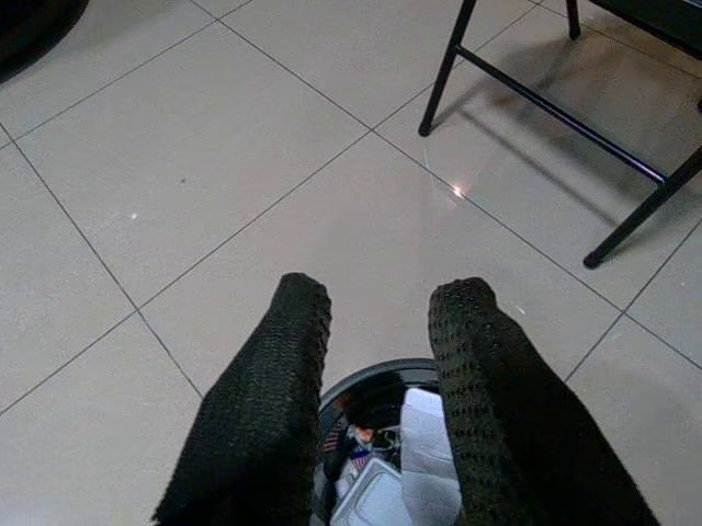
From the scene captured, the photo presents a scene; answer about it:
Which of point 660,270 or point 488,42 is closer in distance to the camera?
point 660,270

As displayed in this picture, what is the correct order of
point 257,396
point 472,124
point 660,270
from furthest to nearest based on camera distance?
point 472,124 → point 660,270 → point 257,396

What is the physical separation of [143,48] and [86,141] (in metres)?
0.286

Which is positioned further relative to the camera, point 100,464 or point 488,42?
point 488,42

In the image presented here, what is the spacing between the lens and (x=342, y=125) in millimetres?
868

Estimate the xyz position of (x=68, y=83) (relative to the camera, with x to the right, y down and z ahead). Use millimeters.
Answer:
(-647, -397, 1005)

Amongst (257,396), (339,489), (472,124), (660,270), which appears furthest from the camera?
(472,124)

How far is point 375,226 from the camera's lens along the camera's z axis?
76.1cm

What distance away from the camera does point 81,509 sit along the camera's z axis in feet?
1.964

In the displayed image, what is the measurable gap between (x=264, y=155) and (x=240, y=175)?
0.063 meters

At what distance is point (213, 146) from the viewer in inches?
34.48

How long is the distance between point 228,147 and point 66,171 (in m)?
0.335

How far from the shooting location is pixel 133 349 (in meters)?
0.700

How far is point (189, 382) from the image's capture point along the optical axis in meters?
0.666

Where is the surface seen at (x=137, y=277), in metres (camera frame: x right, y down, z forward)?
(-0.368, 0.035, 0.758)

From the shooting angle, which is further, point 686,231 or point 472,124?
point 472,124

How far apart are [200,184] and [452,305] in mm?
823

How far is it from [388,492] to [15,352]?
0.632 meters

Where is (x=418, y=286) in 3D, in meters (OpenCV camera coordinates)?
(0.106, 0.046, 0.702)

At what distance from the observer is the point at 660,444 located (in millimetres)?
571

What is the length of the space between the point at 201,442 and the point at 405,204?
73.3 cm

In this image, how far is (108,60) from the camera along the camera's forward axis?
102.9 centimetres

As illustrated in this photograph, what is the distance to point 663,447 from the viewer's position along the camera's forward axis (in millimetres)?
570
